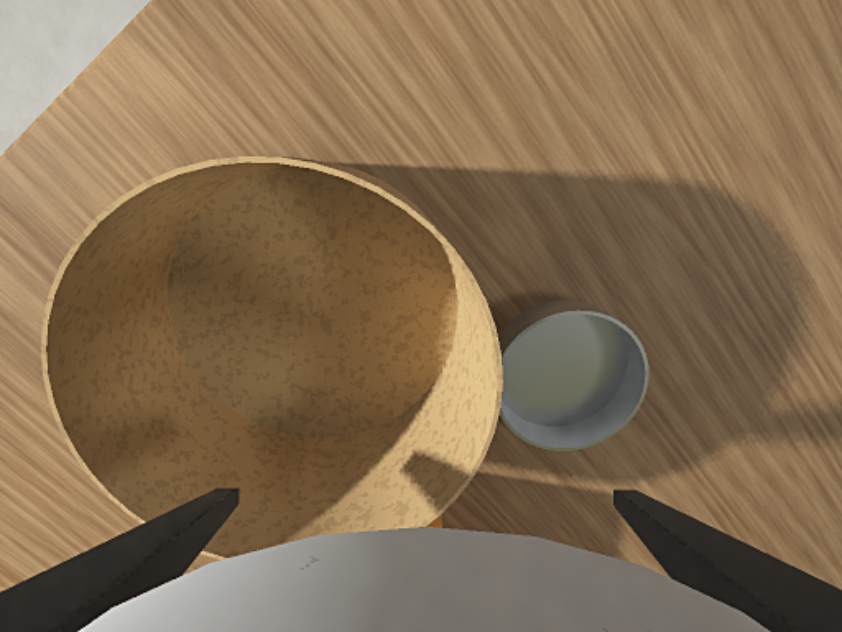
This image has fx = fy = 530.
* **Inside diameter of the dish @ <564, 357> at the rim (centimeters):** 5.4 cm
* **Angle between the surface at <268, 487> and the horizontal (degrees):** 86 degrees
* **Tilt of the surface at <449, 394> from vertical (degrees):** 5 degrees
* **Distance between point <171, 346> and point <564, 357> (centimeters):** 14.5 cm
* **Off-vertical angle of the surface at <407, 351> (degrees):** 90 degrees
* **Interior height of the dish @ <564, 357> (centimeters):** 1.4 cm
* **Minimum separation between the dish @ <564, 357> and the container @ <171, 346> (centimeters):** 1.5 cm
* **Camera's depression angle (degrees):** 70 degrees
